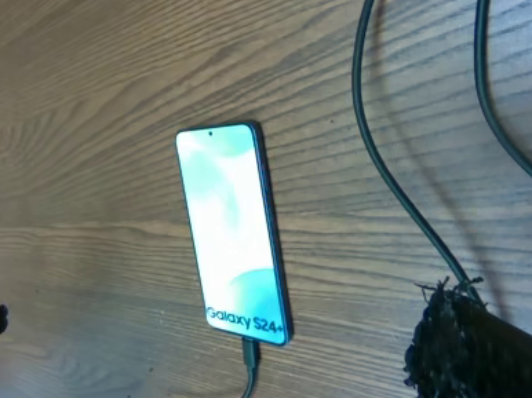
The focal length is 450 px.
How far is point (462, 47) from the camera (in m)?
0.22
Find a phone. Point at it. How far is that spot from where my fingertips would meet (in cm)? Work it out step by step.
Where the fingertips would meet: at (207, 312), depth ≈ 9.5 cm
Phone: at (222, 165), depth ≈ 31.6 cm
Forward = object depth − fingertip depth = 31.6 − 9.5 = 22.1 cm
Right of the fingertips ≈ 1.0 cm
Down from the fingertips ≈ -2.2 cm
Straight-line distance = √(forward² + right² + down²) = √(22.1² + 1.0² + (-2.2)²) = 22.2 cm
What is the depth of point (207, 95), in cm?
32.5
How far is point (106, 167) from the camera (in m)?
0.42
